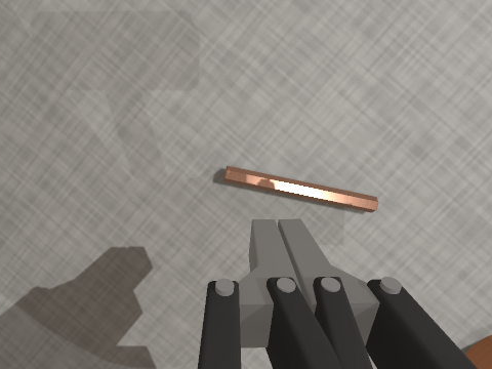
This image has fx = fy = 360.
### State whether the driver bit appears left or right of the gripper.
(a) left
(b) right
b

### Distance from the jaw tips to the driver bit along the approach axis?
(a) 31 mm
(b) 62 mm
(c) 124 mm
b

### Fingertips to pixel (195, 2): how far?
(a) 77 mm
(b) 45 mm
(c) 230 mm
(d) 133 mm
d

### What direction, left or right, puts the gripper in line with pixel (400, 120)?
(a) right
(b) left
a

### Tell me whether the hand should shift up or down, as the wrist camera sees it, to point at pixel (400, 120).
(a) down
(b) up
b

